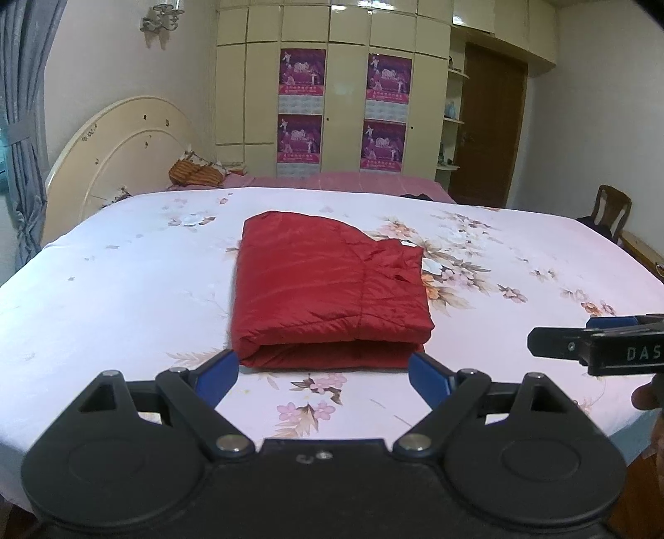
What's the distance between the floral bedsheet at pixel (125,299) and the cream headboard at pixel (120,154) in centimeters? Round it. Reply in plain English.
About 123 cm apart.
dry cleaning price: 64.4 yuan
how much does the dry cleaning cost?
64.4 yuan
Work out how far the cream headboard at pixel (120,154) is from the camera's viewpoint. In centimeters, please. Round it. Reply in plain English.
Around 118 cm.
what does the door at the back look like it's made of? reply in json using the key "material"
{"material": "wood"}
depth from camera for the brown door at pixel (486,125)
In centimeters, please. Round it. Reply in plain English.
About 278 cm.
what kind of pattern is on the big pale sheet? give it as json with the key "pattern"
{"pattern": "floral"}
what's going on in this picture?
a black gripper with blue pads is facing a folded red padded item on a bed, with cream cupboards and purple posters behind it.
